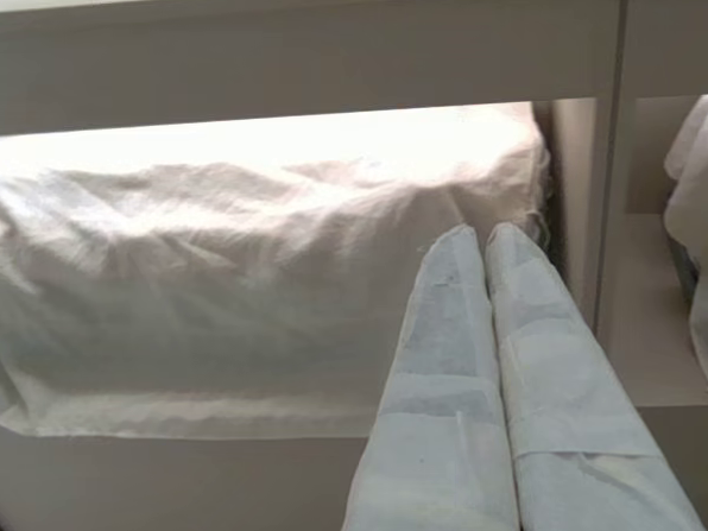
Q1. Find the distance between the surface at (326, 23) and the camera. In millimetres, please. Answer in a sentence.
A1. The surface at (326, 23) appears at a camera distance of 565 millimetres.

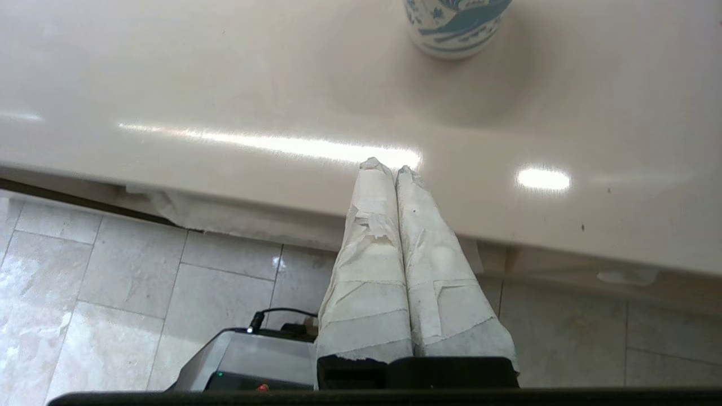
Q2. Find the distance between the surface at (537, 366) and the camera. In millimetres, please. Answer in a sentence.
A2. The surface at (537, 366) appears at a camera distance of 996 millimetres.

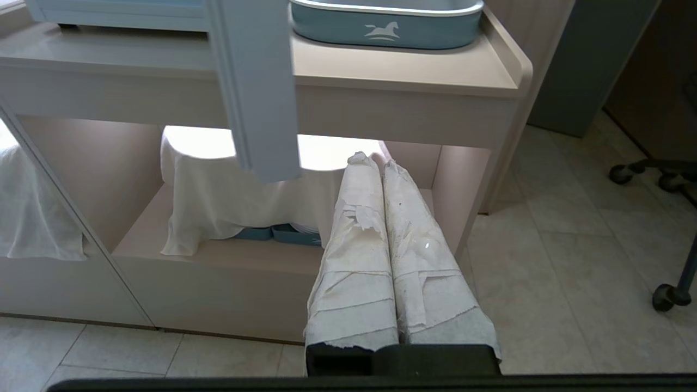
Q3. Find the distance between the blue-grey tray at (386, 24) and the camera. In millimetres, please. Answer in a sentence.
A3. The blue-grey tray at (386, 24) appears at a camera distance of 570 millimetres.

